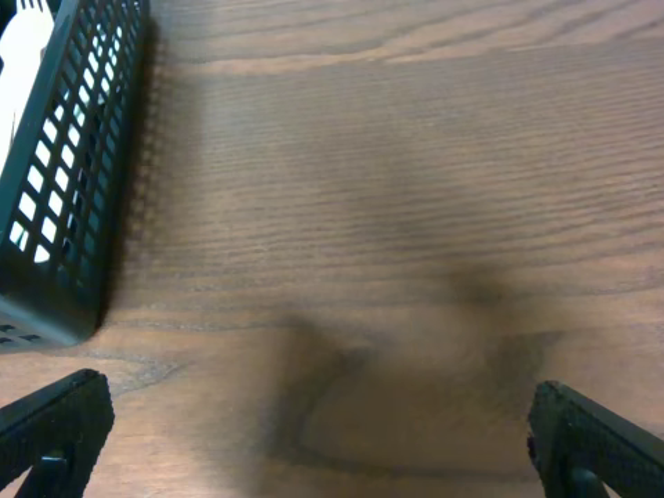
Where's the white plastic utensil relative to the claw, left or right?
Answer: Left
Please estimate how far the white plastic utensil lies ahead of the gripper tips along its pointing axis. (Unit: centimetres) Round it. Spell it out.
Answer: Twenty-seven centimetres
Which vertical way does the arm shift, in its camera's picture, to aim straight at the white plastic utensil?
Answer: Up
